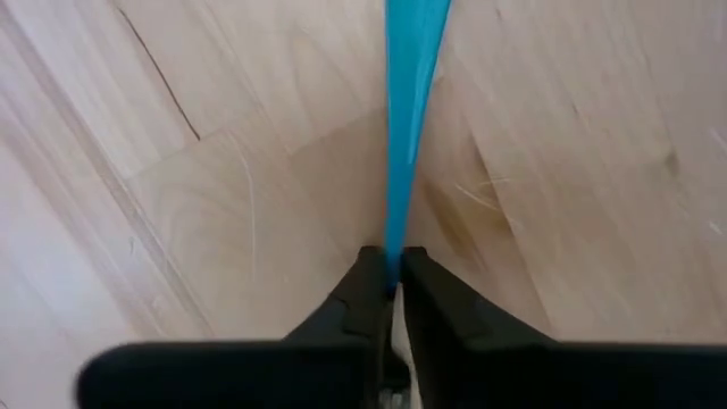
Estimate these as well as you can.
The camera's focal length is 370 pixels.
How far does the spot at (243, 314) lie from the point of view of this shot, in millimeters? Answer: 102 mm.
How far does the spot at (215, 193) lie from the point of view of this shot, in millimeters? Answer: 92 mm.
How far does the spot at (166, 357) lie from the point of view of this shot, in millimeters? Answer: 34 mm.
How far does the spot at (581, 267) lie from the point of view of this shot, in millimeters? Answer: 99 mm.
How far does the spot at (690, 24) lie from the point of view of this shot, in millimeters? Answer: 82 mm.
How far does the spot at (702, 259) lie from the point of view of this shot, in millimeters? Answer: 99 mm.
